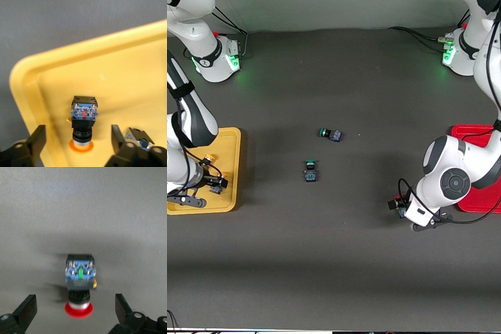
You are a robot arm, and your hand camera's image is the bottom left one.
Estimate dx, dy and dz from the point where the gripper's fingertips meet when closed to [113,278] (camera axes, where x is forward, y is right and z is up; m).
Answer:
(0.030, 0.052, 0.023)

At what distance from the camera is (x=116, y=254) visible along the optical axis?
18.4 centimetres

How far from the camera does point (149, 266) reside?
19.4 cm

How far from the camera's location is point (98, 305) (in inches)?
8.04

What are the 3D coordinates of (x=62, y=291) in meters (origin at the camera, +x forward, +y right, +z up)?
(0.192, -0.030, -0.059)

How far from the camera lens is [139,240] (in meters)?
0.181

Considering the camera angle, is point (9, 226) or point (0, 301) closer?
point (9, 226)

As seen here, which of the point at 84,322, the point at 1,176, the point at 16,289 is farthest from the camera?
the point at 84,322

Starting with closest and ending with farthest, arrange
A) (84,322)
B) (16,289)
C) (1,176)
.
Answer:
(1,176)
(16,289)
(84,322)

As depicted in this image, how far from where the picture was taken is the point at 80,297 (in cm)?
16.0

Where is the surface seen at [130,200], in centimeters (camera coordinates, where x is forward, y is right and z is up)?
(16.7, 5.9, 6.2)

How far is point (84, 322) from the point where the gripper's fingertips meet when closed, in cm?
6.8

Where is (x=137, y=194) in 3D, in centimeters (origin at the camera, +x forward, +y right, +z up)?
(16.5, 6.6, 6.9)

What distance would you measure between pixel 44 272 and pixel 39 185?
0.353 ft

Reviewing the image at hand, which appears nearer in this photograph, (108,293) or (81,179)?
(81,179)

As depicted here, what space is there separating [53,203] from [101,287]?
0.131 metres

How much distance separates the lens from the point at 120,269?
0.191 metres

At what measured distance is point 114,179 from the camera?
0.158 metres

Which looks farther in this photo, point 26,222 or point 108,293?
point 108,293

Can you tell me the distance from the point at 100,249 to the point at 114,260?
0.087ft

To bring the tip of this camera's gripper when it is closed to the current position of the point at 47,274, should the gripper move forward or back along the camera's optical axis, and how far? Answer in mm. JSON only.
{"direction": "forward", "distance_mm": 19}

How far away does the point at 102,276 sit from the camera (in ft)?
0.628

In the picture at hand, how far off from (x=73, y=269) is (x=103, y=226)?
2.59 inches

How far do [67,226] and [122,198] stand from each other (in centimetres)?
7.5

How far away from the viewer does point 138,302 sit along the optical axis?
0.209 m

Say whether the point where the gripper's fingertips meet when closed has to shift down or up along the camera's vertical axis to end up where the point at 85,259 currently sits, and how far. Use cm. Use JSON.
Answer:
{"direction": "up", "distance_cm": 5.3}

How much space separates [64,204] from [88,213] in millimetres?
31
